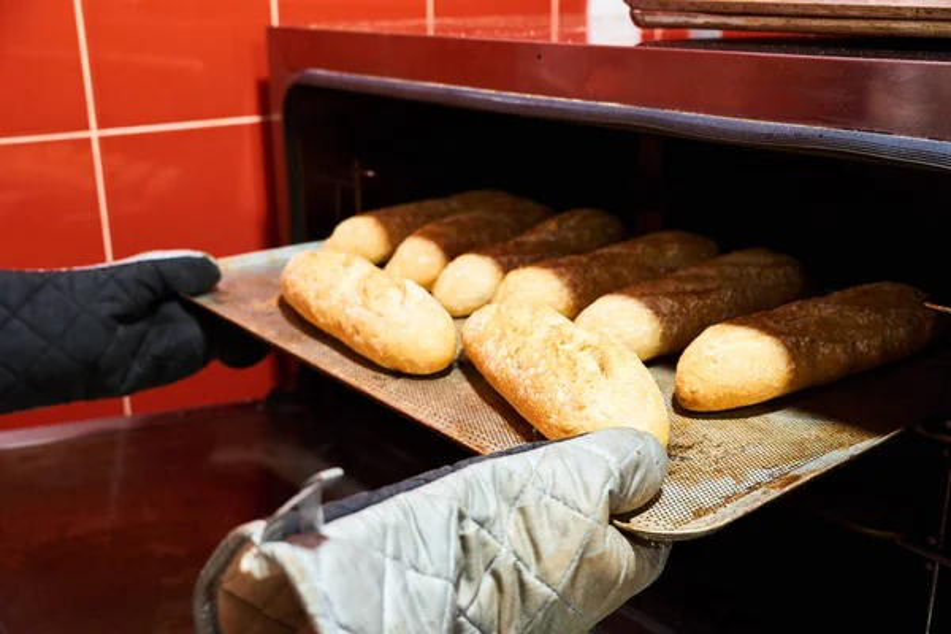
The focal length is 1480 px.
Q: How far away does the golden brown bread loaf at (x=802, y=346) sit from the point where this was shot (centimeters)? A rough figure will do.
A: 99 cm
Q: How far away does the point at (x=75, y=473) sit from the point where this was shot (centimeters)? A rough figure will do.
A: 122 cm
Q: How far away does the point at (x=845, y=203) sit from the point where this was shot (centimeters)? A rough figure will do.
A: 115 cm
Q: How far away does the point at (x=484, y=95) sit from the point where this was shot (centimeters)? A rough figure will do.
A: 106 cm
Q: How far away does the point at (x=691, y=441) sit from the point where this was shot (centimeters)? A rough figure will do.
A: 94 cm
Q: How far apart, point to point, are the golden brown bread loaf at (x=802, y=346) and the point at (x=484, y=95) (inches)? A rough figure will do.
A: 11 in
